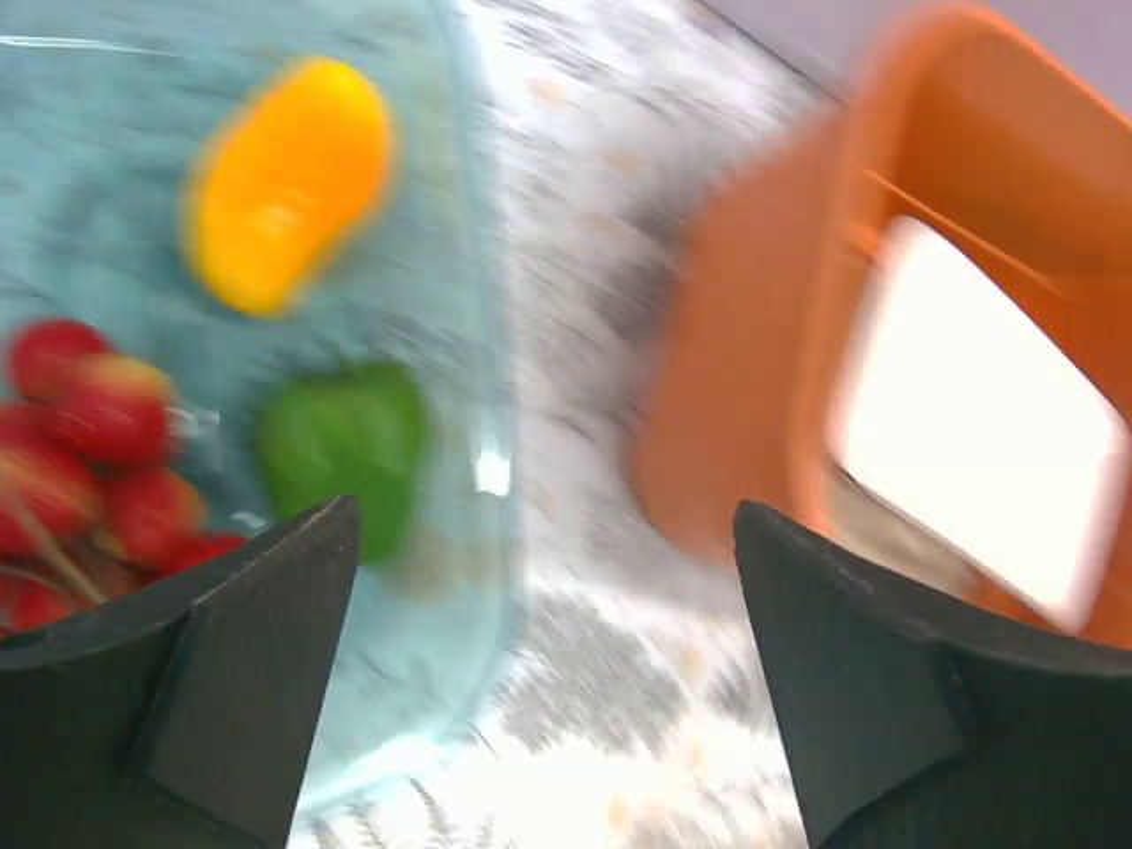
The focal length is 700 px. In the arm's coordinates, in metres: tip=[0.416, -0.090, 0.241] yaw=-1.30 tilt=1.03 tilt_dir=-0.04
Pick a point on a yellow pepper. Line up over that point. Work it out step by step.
Yellow pepper: at (289, 177)
Where the gripper would land: (377, 501)
Offset right in the image ≈ -0.041 m
Offset up in the image ≈ 0.133 m
Image right, in the arm's axes = (cos(yaw), sin(yaw)) = (cos(-1.30), sin(-1.30)) = (0.267, -0.964)
Image up, in the arm's axes = (-sin(yaw), cos(yaw)) = (0.964, 0.267)
Move = offset right · image right + offset up · image up = -0.041 · (0.267, -0.964) + 0.133 · (0.964, 0.267) = (0.117, 0.075) m
Target = tip + move = (0.416, -0.090) + (0.117, 0.075) = (0.533, -0.015) m
Length of the move = √(0.117² + 0.075²) = 0.139 m
Already lined up (within 0.02 m)? 0.139 ≥ 0.02, so no
